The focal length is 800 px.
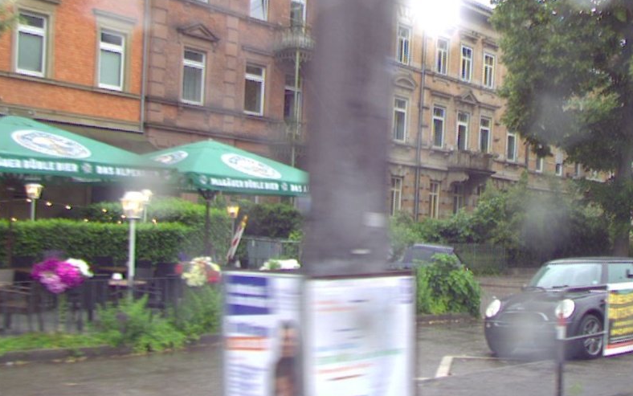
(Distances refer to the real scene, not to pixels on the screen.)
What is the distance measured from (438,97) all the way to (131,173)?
28.4 m

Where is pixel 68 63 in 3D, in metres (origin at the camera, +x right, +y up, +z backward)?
(-7.90, 4.14, -26.07)

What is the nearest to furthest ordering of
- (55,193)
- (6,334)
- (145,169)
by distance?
(6,334), (145,169), (55,193)

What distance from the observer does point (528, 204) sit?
109 ft

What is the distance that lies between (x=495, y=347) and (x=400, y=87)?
2695cm

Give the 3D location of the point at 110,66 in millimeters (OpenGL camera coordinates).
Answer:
(-6918, 4249, -27409)

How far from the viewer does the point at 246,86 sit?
3669 cm

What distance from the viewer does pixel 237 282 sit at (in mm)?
3976

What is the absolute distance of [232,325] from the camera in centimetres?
389

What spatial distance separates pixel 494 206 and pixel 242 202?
38.3 ft

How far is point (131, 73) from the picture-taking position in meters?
27.7

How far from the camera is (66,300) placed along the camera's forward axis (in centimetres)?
1294

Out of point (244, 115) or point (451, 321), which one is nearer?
point (451, 321)

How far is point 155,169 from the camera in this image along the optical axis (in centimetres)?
1360

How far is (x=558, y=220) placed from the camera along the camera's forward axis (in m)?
33.8

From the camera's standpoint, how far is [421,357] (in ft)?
35.3

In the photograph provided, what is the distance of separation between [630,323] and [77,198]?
2204 centimetres

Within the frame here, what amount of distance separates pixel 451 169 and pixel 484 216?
862 centimetres

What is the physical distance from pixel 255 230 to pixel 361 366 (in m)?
17.4

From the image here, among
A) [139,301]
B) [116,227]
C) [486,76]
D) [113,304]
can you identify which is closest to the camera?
[139,301]

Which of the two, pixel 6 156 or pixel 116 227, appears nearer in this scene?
pixel 6 156

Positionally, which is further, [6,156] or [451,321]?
[451,321]

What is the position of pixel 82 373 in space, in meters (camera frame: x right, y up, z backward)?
(-2.69, -1.96, -9.23)
